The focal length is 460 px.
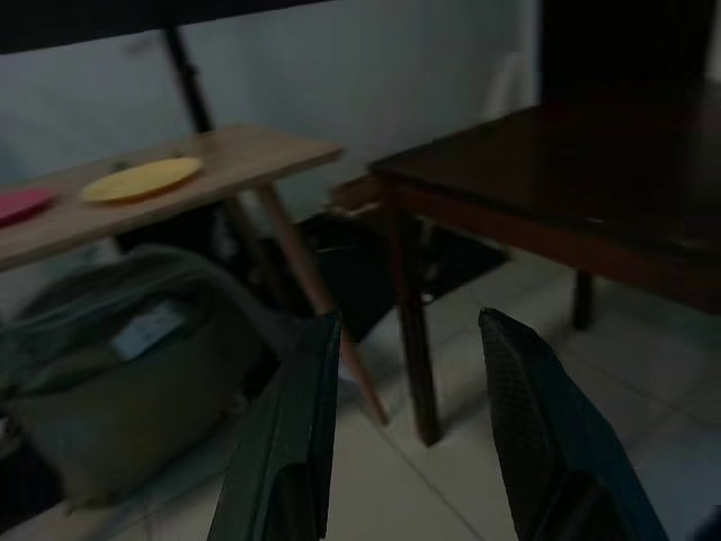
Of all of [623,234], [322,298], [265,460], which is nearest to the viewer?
[265,460]

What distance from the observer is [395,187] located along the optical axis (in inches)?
28.08

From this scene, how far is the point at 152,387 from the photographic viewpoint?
0.90 m

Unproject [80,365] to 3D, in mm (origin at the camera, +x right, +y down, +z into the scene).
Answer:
(-519, 193, 861)

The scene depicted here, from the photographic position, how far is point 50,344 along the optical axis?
929 mm

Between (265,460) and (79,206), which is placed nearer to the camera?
(265,460)

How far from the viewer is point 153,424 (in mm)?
929

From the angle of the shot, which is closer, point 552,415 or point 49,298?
point 552,415

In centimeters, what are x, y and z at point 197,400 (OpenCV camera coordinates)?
(-34.0, 29.4, 97.8)

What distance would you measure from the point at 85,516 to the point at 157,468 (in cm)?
17.7

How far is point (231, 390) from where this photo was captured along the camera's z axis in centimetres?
106.2

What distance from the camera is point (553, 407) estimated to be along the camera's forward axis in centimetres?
7.5

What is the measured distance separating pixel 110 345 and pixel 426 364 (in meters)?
0.60

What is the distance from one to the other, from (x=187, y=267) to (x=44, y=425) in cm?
41.3

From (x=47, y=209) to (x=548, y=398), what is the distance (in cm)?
97.3

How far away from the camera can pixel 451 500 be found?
34.29 inches

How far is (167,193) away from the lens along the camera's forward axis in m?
0.78

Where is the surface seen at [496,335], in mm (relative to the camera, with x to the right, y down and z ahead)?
(30, 16, 99)

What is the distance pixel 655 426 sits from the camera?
0.92 m

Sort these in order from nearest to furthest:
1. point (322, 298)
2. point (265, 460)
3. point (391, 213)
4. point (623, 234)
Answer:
point (265, 460) < point (623, 234) < point (391, 213) < point (322, 298)

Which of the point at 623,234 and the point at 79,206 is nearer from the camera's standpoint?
the point at 623,234

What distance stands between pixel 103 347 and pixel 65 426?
17.4 cm

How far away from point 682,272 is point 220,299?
2.841 ft
